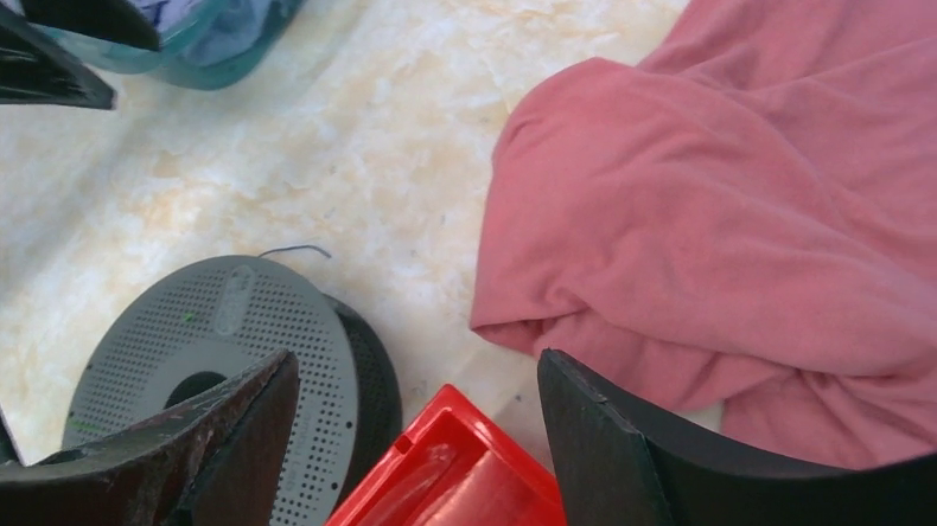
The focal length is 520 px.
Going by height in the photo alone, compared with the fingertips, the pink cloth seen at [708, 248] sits higher.
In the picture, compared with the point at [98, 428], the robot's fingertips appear higher.
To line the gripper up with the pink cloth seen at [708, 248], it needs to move 13.6 centimeters right.
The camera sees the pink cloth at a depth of 24.5 centimeters.
